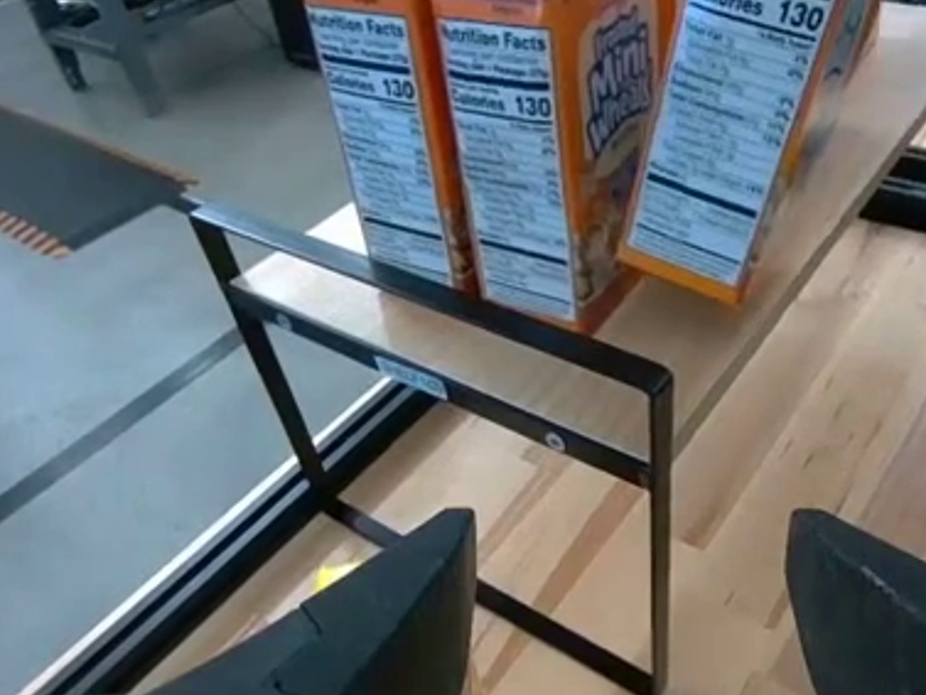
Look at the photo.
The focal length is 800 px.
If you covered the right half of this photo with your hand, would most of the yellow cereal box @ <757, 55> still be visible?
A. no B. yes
A.
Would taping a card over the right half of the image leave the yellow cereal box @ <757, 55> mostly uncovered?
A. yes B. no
B.
